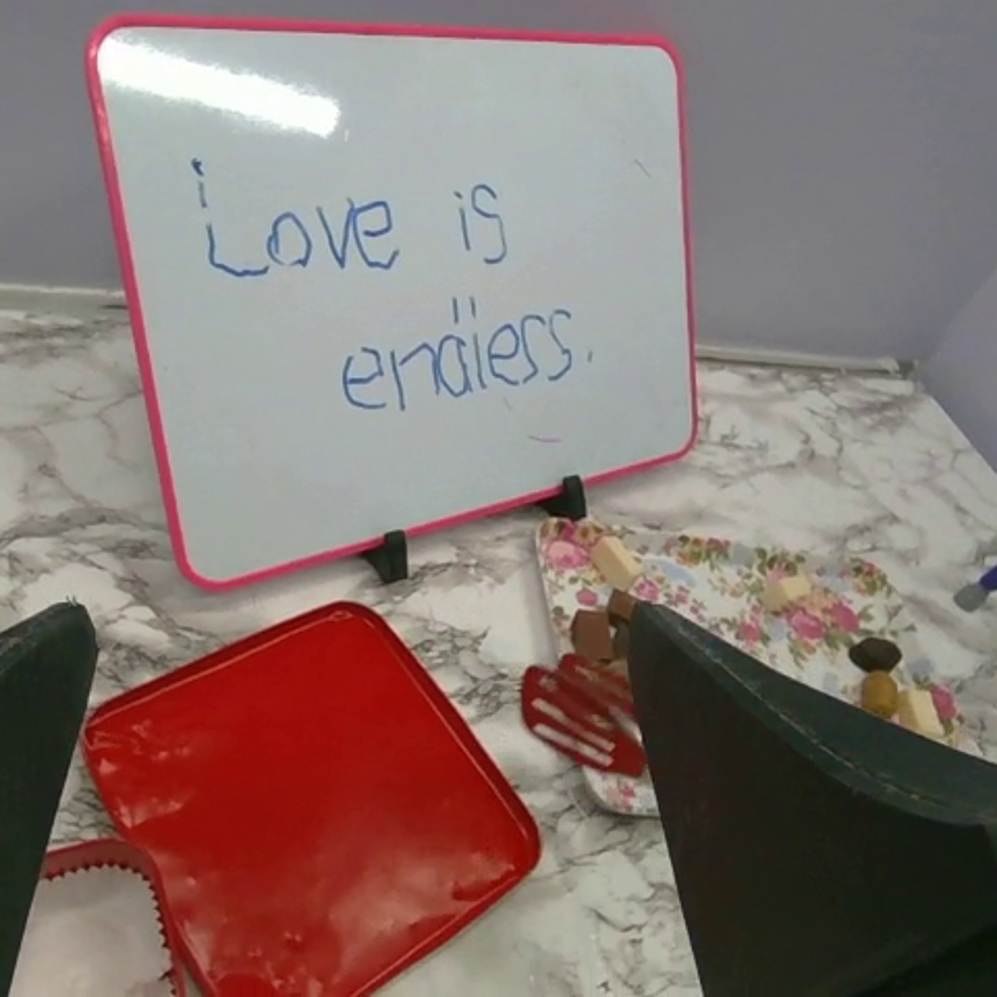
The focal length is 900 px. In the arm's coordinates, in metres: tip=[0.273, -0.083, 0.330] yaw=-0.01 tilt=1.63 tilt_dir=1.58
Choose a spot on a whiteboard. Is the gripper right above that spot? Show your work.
Whiteboard: pixel (395, 192)
Going straight down, the gripper lands: below the image
Error right in the image ≈ 0.043 m
Error up in the image ≈ 0.411 m
Image right, in the arm's axes = (cos(yaw), sin(yaw)) = (cos(-0.01), sin(-0.01)) = (1.000, -0.010)
Image up, in the arm's axes = (-sin(yaw), cos(yaw)) = (0.010, 1.000)
Move = error right * image right + error up * image up = 0.043 * (1.000, -0.010) + 0.411 * (0.010, 1.000) = (0.047, 0.411) m
New position = tip + move = (0.273, -0.083) + (0.047, 0.411) = (0.320, 0.328) m
Distance to move = sqrt(0.047^2 + 0.411^2) = 0.414 m
Lined up (within 0.02 m)? 0.414 >= 0.02, so no
